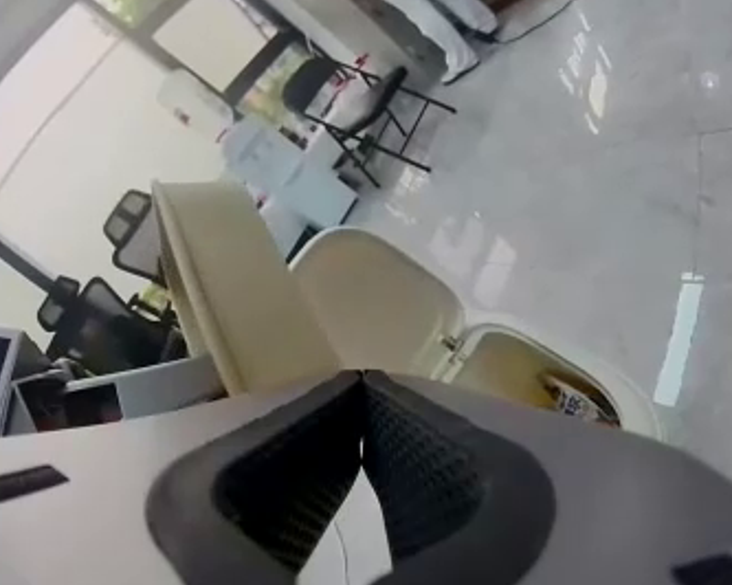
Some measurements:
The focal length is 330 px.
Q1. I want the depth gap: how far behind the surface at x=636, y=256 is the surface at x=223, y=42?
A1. 1277 mm

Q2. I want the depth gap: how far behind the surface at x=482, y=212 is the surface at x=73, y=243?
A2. 650 mm

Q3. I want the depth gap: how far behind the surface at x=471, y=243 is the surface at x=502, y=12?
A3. 582 mm

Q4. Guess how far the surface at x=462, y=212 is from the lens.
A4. 1150 mm

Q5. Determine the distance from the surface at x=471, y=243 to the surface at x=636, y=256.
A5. 514 mm

